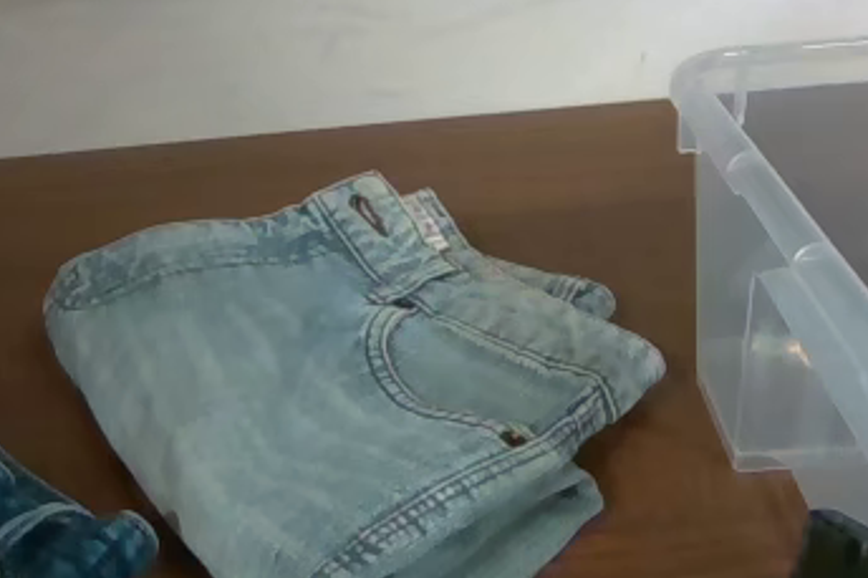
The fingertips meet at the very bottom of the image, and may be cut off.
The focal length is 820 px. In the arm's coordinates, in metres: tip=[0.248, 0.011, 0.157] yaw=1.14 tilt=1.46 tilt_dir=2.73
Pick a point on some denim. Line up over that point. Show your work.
Denim: at (351, 382)
Spot straight below the gripper: below the image
Error right in the image ≈ -0.035 m
Error up in the image ≈ 0.193 m
Image right, in the arm's axes = (cos(yaw), sin(yaw)) = (cos(1.14), sin(1.14)) = (0.418, 0.909)
Image up, in the arm's axes = (-sin(yaw), cos(yaw)) = (-0.909, 0.418)
Move = error right × image right + error up × image up = -0.035 × (0.418, 0.909) + 0.193 × (-0.909, 0.418) = (-0.190, 0.049) m
Target = tip + move = (0.248, 0.011) + (-0.190, 0.049) = (0.058, 0.060) m
Distance to move = √((-0.190)² + 0.049²) = 0.196 m
Lined up already (within 0.02 m)? 0.196 ≥ 0.02, so no
